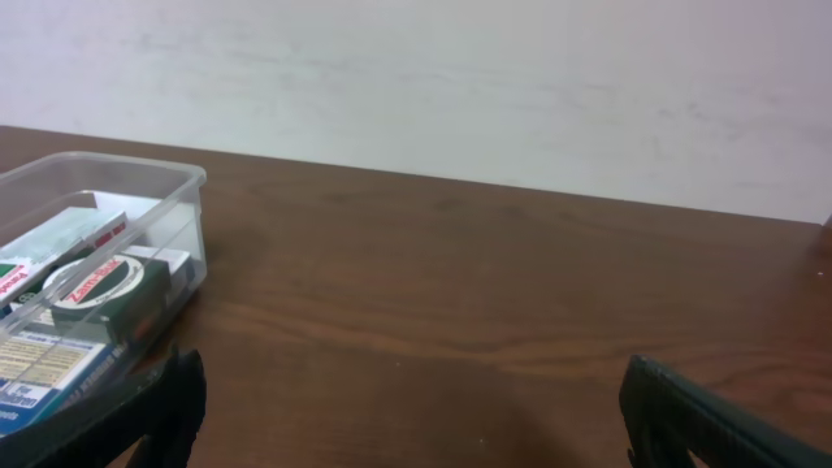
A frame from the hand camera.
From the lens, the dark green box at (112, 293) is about two hundred seventy-four millimetres away.
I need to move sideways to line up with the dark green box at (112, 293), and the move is one hundred ninety-seven millimetres left.
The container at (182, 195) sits three hundred twenty-five millimetres from the camera.
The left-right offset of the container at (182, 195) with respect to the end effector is one hundred eighty millimetres left.
